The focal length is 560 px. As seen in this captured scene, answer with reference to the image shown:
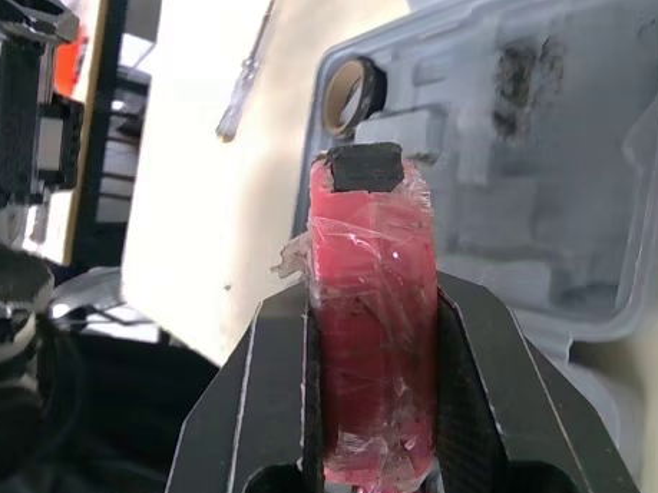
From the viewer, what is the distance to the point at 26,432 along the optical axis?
1.167 feet

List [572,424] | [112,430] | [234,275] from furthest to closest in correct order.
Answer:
[112,430] → [234,275] → [572,424]

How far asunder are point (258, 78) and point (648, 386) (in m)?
0.336

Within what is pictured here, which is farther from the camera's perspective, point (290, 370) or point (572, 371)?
point (572, 371)

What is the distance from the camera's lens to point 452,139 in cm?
23.3

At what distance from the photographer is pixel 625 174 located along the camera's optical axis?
0.565 feet

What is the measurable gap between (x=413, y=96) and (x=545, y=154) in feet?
0.254

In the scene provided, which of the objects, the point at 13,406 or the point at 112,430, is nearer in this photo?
the point at 13,406

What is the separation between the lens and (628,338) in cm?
17.5

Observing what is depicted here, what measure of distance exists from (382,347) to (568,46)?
163 mm

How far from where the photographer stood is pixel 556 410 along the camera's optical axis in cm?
6.2

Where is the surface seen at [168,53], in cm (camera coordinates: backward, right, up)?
(-65.2, -18.6, 22.3)

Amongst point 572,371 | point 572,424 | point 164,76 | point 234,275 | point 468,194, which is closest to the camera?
point 572,424

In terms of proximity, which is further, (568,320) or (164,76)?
(164,76)

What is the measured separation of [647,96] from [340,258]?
14.1cm

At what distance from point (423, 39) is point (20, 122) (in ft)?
0.548

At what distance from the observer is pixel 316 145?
1.008ft

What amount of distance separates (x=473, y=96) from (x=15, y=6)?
169 mm

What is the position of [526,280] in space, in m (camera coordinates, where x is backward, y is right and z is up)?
(-0.193, 0.067, -0.011)

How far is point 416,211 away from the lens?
8.2 cm

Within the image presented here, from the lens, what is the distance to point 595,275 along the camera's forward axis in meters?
0.173

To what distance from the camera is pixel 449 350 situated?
0.246 feet

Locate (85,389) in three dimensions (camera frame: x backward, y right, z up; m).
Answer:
(-0.774, -0.343, -0.200)
